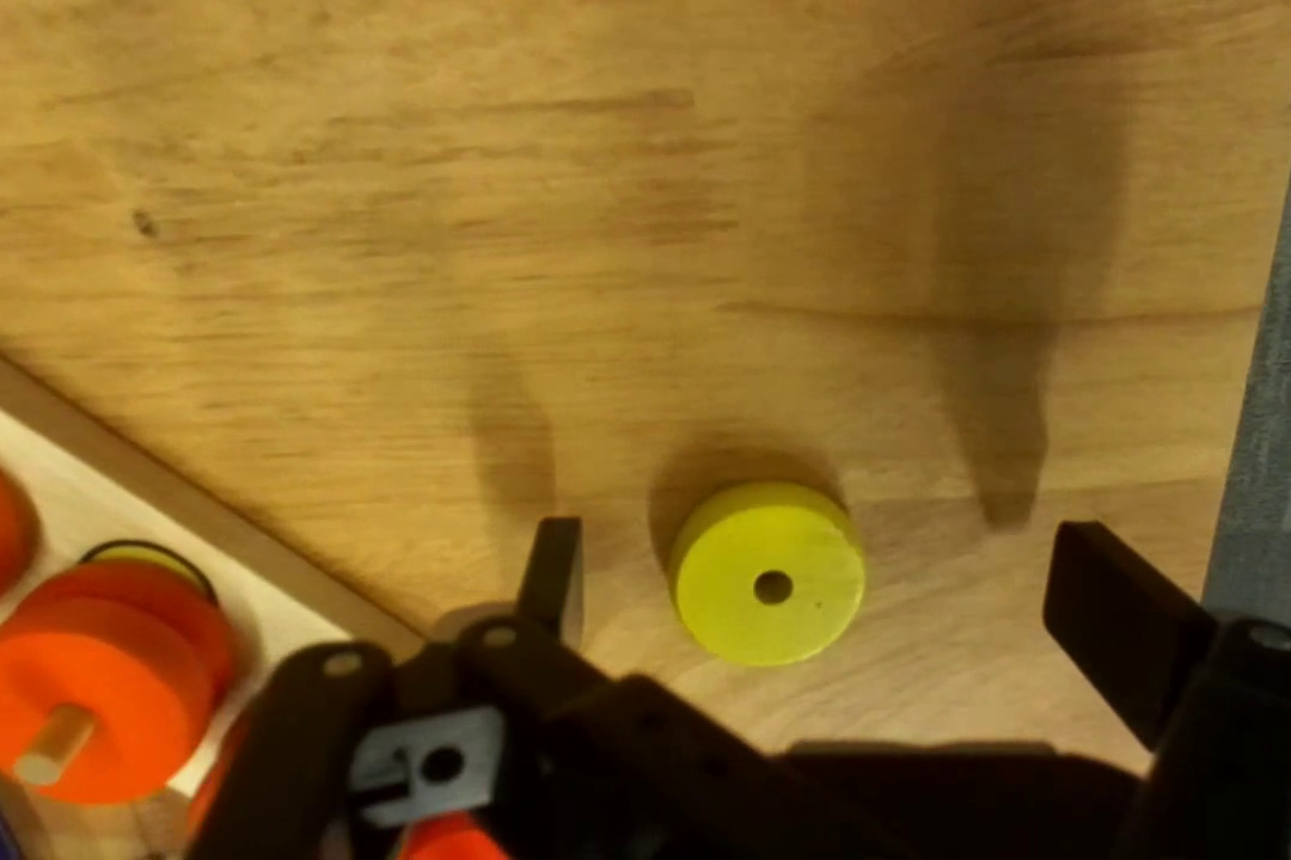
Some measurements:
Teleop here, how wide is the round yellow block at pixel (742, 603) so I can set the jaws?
Maybe 3.5 cm.
